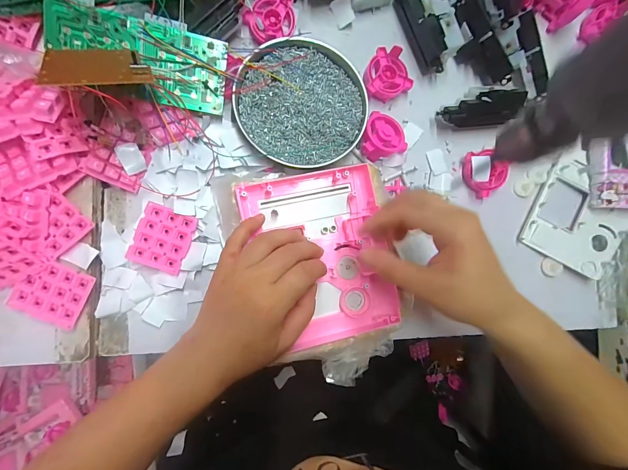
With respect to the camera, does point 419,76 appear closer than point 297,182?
No

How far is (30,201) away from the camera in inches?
10.26

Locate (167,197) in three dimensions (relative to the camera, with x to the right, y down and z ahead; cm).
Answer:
(-15.0, -3.9, 30.9)

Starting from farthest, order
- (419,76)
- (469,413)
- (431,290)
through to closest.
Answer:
(469,413) > (419,76) > (431,290)

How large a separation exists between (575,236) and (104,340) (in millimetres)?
542

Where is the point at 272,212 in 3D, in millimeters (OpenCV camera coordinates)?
(-40, -22, 295)

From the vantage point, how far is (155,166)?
1.007 feet

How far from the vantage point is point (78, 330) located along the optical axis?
10.97 inches

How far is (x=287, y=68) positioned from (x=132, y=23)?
0.472ft

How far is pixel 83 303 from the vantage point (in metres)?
0.28

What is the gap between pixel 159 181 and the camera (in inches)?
12.11

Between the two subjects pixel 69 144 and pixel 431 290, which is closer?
pixel 431 290

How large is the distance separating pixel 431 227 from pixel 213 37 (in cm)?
27.1

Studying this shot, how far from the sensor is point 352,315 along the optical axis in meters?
0.30

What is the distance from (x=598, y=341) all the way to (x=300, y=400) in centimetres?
41.5

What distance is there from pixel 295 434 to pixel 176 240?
0.28 meters

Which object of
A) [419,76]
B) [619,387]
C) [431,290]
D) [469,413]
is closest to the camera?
[431,290]

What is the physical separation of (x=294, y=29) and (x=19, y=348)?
1.361ft

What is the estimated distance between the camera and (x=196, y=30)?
0.29 metres

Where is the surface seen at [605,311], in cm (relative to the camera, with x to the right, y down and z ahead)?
(36.9, 9.7, 38.2)

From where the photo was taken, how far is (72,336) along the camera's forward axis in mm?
278

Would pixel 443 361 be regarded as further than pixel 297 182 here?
Yes

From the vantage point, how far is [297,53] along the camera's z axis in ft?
1.06
